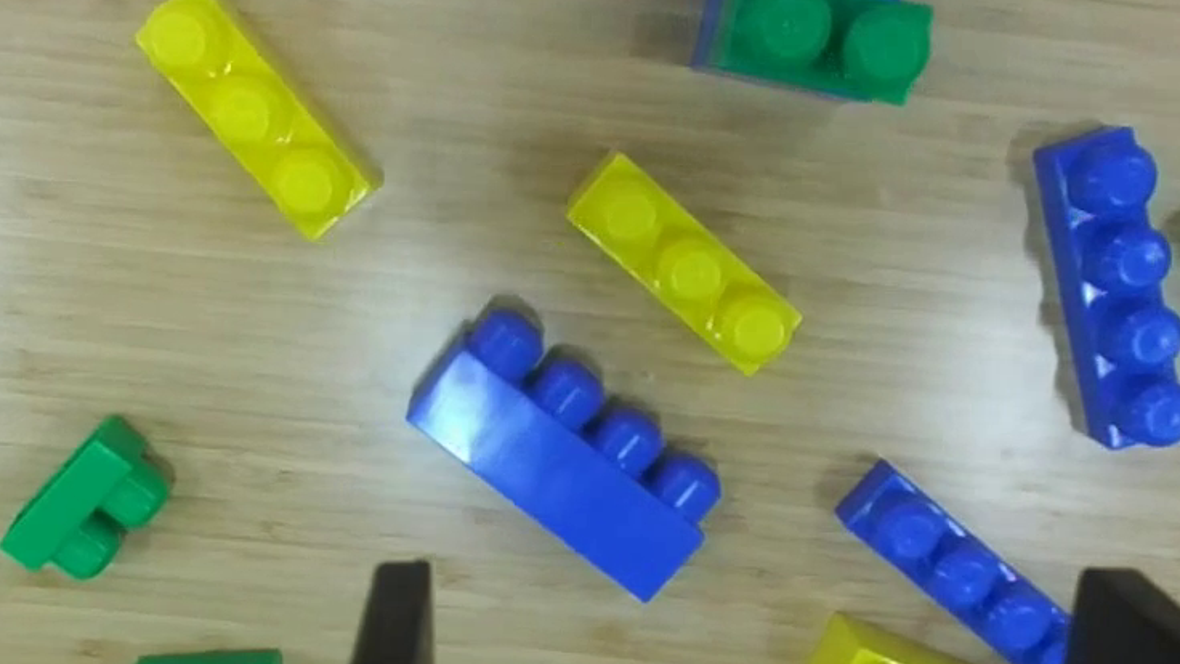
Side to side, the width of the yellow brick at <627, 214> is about 3.0 cm.
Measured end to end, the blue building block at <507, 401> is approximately 12.8 cm.
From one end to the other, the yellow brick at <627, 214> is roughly 9.4 cm.
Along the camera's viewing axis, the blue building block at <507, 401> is 46.3 cm out.
